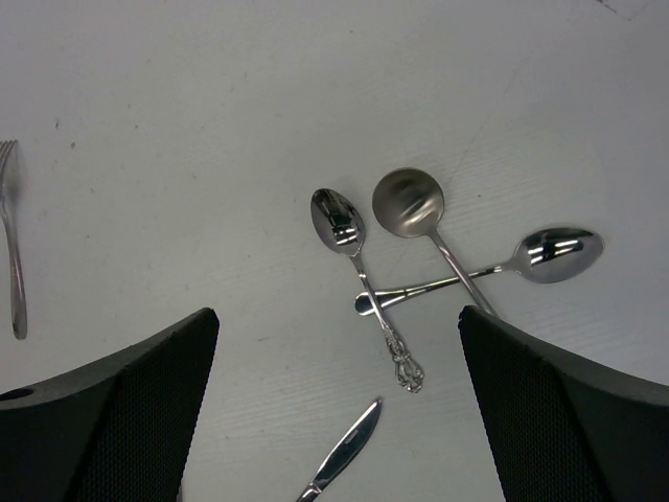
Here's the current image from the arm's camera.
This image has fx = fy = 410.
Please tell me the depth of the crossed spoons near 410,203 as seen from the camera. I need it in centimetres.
Somewhere near 27.7 cm.
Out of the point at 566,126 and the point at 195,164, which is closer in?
The point at 566,126 is closer.
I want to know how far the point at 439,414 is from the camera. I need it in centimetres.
I'd estimate 30.2 cm.
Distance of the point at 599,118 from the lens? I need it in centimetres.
Roughly 26.8 cm.
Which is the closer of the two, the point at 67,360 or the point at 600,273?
The point at 600,273 is closer.
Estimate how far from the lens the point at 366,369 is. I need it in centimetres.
The point at 366,369 sits about 31.4 cm away.
